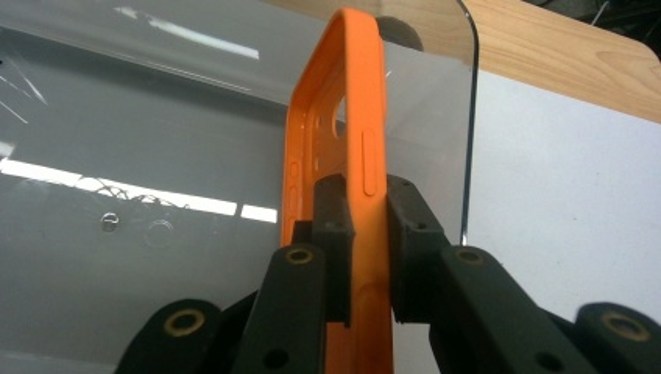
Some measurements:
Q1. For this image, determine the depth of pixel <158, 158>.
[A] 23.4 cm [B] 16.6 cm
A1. B

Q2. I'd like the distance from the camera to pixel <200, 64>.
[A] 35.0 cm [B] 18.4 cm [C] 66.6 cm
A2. B

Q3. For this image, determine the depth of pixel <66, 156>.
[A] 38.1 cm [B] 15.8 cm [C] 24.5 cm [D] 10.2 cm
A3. B

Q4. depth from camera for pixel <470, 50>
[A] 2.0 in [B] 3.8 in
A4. B

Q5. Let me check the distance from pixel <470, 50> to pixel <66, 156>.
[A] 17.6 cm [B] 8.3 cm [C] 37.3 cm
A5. A

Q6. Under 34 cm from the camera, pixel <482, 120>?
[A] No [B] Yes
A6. B

